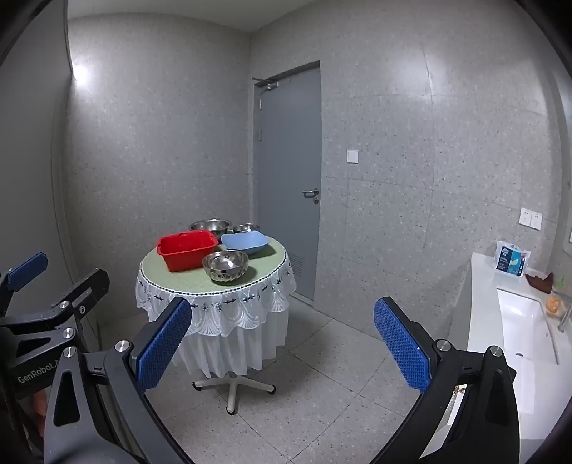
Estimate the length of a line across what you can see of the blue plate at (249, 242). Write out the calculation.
Actual size ≈ 17.3 cm
Edge pixels: (224, 245), (269, 240)
Apparent size = sqrt((269 - 224)^2 + (245 - 240)^2) = 45 px
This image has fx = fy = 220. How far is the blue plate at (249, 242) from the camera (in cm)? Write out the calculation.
Depth = focal length * actual size / apparent size = 220 * 17.3 / 45 = 84.6 cm
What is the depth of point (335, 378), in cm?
125.4
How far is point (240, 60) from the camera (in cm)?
175.6
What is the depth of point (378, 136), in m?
1.226
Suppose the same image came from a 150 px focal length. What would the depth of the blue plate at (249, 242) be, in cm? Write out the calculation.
Depth = focal length * actual size / apparent size = 150 * 17.3 / 45 = 57.7 cm
